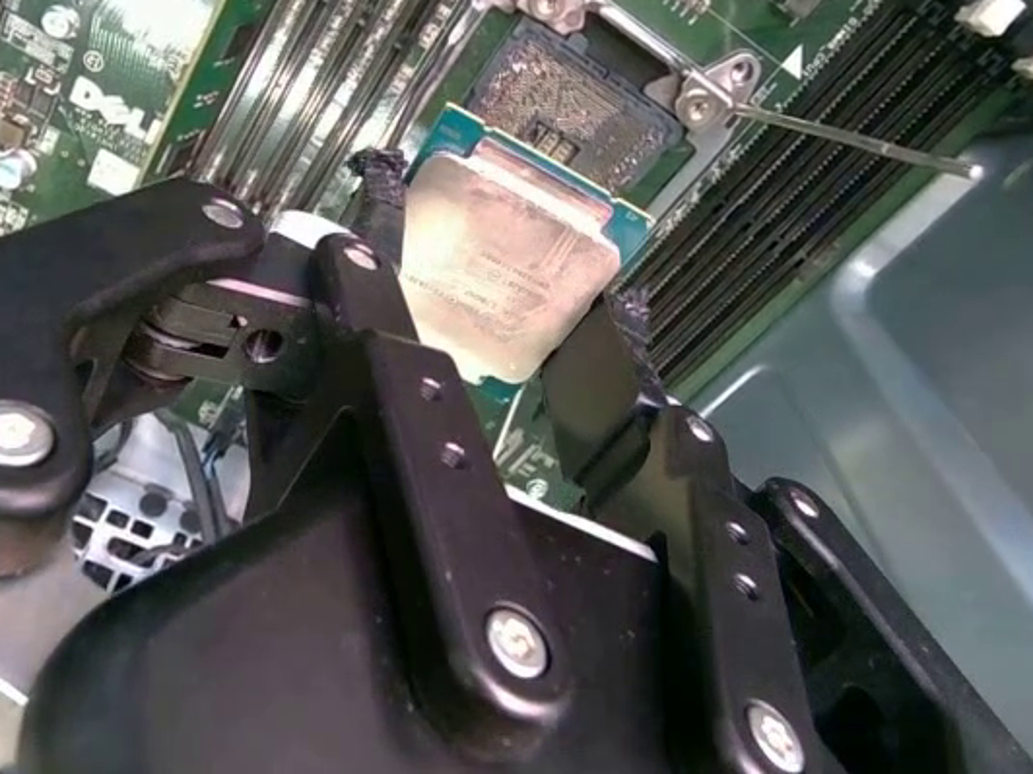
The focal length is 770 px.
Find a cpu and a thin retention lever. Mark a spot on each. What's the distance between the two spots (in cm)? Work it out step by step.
Cpu: at (503, 280), depth ≈ 14.7 cm
Thin retention lever: at (841, 134), depth ≈ 15.4 cm
Gap in the image plane ≈ 7.5 cm
Depth gap = 15.4 - 14.7 = 0.7 cm
Distance = sqrt(gap in the image plane^2 + depth gap^2) = sqrt(7.5^2 + 0.7^2) = 7.5 cm
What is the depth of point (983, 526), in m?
0.152
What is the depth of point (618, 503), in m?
0.116
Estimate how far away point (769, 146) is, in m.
0.197
